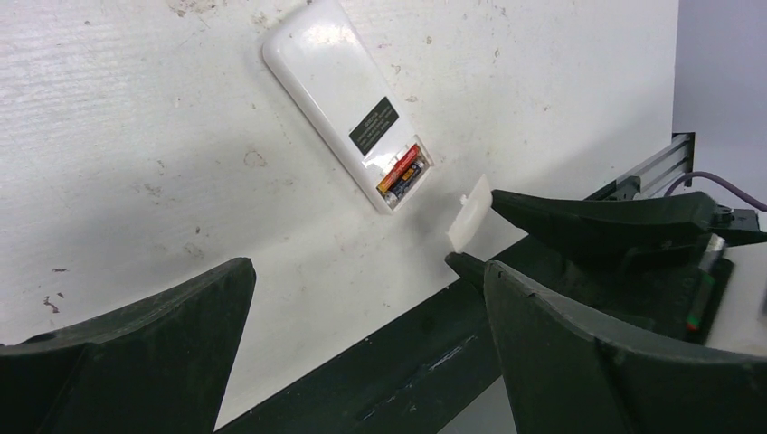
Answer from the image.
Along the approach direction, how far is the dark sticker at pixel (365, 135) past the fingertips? 4.4 in
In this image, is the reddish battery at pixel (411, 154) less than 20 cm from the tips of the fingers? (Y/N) Y
